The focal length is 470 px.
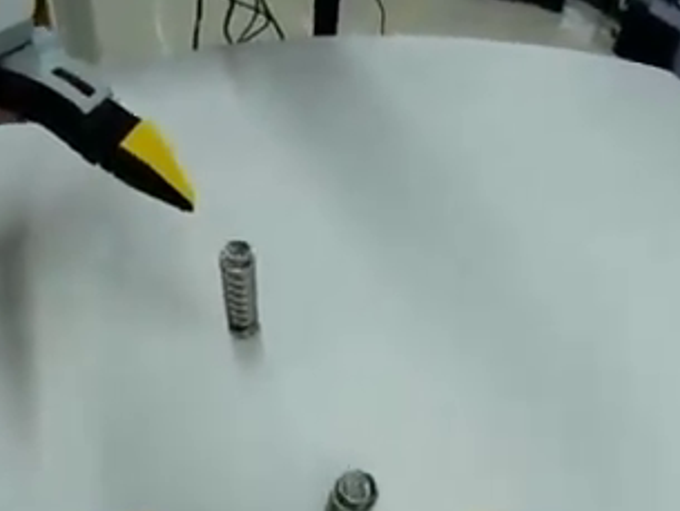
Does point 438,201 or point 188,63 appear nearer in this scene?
point 438,201

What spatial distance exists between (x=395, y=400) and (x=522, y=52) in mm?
605

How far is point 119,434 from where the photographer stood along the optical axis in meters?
0.190

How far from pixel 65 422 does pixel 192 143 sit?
24.0 centimetres

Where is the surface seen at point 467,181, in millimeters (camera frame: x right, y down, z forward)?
(98, -58, 356)

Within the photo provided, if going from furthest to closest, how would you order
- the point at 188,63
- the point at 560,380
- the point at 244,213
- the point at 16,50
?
the point at 188,63, the point at 244,213, the point at 560,380, the point at 16,50

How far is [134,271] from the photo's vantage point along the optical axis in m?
0.261

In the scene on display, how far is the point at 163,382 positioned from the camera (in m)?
0.212

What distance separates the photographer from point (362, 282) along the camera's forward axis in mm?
271

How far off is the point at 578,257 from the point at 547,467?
0.548ft

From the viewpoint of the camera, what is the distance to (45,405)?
19.4cm

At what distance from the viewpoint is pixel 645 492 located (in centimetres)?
19.2

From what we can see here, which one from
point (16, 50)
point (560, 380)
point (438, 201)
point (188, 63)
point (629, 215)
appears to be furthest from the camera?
point (188, 63)

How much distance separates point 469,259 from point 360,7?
10.527 ft

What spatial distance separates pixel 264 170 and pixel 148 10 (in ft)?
8.992

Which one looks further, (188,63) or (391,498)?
(188,63)

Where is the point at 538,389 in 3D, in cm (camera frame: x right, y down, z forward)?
(10.8, 6.8, 23.2)

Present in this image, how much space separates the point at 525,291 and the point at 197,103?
1.044 ft

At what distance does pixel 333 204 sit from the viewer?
1.045 feet

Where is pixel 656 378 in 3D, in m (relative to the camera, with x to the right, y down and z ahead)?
(0.204, 0.069, 0.246)

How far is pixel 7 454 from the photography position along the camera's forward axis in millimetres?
172

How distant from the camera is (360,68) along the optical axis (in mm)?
490

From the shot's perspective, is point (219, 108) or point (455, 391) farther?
point (219, 108)
